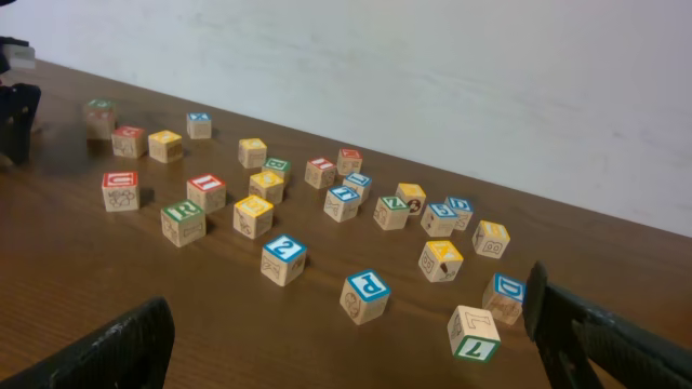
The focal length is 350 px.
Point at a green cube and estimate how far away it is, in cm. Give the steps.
Position in the image: (182, 220)
Edge pixels: (162, 232), (204, 211)
Size in the image = sqrt((204 - 162)**2 + (232 - 211)**2) = 47 px
Actual size ~ 4.6 cm
Distance from the camera = focal length * actual size / size in the image = 350 * 4.6 / 47 = 34.3 cm
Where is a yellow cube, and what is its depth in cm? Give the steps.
Position in the image: (252, 214)
Edge pixels: (234, 207), (271, 225)
Size in the image = sqrt((271 - 234)**2 + (225 - 207)**2) = 41 px
Actual size ~ 4.2 cm
Distance from the camera = focal length * actual size / size in the image = 350 * 4.2 / 41 = 35.9 cm
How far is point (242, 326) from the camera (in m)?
0.277
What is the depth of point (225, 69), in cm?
61.7
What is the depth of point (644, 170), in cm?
53.6
